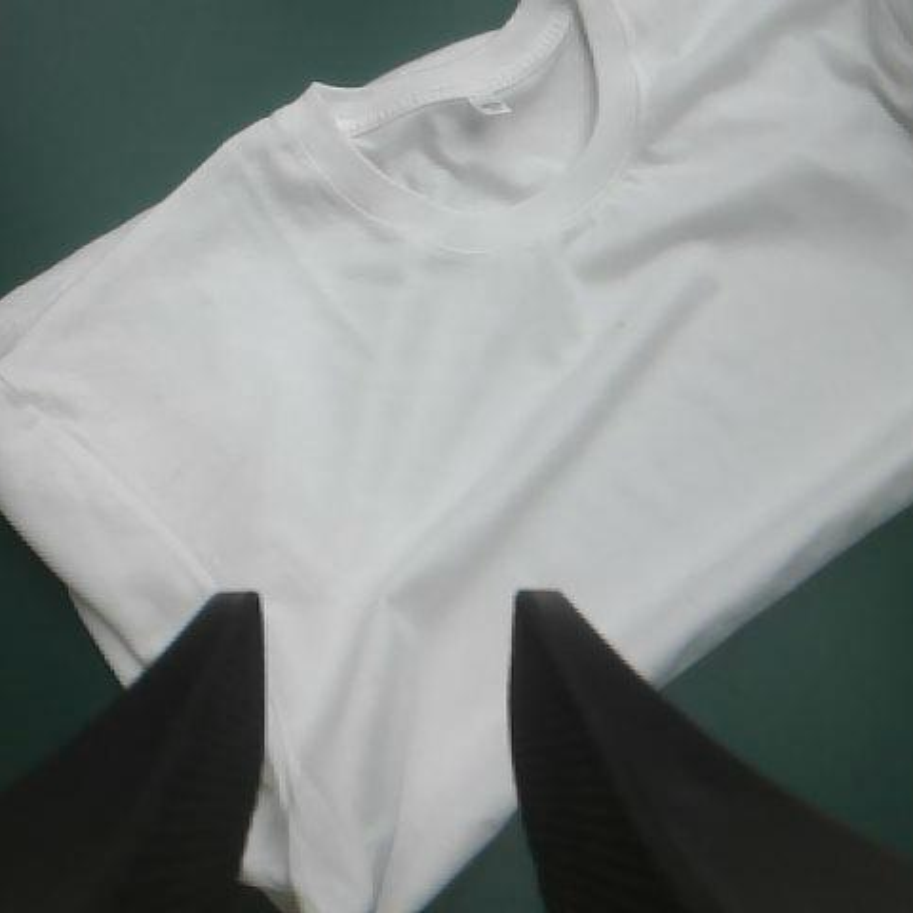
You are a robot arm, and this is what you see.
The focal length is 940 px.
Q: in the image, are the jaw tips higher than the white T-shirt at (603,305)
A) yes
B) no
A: B
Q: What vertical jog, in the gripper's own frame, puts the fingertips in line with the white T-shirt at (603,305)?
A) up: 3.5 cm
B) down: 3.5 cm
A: B
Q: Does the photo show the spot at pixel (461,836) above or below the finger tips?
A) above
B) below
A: B
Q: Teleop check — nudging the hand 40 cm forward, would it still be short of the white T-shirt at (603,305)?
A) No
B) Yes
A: A
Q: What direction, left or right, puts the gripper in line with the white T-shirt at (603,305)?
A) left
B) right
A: B
